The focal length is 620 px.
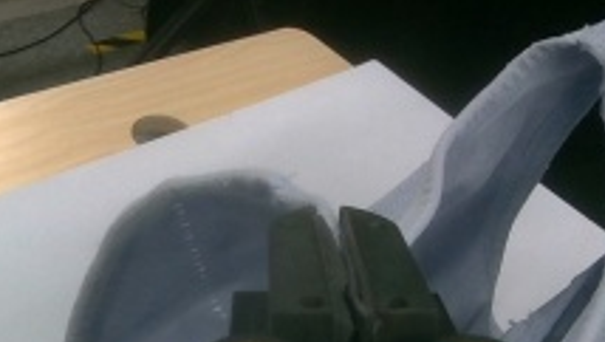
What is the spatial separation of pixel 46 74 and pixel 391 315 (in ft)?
5.201

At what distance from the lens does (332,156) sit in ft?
1.628

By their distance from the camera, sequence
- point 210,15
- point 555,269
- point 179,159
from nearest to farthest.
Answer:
point 179,159 → point 555,269 → point 210,15

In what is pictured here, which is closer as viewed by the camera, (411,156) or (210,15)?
(411,156)

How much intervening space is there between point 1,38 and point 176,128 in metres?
1.280

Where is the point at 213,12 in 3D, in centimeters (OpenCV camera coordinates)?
(-20.4, -35.6, 141.6)

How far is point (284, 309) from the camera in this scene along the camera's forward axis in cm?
7.8

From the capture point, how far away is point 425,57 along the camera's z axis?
1.084 metres

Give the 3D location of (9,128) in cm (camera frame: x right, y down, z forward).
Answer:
(-21.2, -3.1, 43.6)

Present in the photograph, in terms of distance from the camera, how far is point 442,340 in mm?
72

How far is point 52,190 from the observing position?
37.9cm

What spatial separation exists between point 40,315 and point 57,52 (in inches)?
55.34

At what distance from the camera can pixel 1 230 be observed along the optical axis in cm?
34.5

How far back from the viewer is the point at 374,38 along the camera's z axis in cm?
115.4

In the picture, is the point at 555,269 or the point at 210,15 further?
the point at 210,15

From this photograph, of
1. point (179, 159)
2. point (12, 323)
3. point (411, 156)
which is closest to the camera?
point (12, 323)

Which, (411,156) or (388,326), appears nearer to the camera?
(388,326)

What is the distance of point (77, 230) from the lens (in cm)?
36.2

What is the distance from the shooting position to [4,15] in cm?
161.1

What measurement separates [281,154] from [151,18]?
3.781 ft

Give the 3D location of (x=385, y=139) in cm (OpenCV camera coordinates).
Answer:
(7.1, -2.6, 53.8)

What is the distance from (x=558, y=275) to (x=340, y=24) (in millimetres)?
822

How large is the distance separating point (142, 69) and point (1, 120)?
137 millimetres
